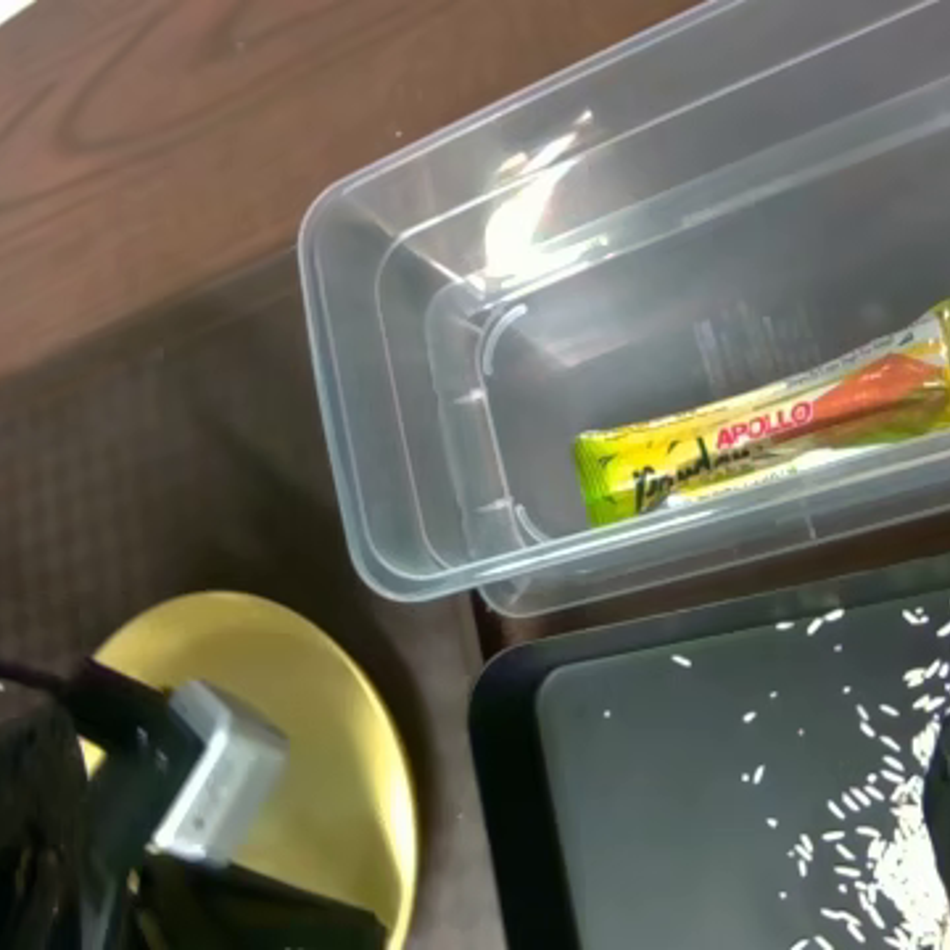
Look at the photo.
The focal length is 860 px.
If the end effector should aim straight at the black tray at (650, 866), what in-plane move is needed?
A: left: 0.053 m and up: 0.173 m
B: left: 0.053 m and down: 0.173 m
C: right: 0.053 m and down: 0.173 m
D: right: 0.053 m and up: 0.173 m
C

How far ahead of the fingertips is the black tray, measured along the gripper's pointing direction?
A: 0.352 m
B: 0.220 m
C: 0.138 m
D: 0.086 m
C

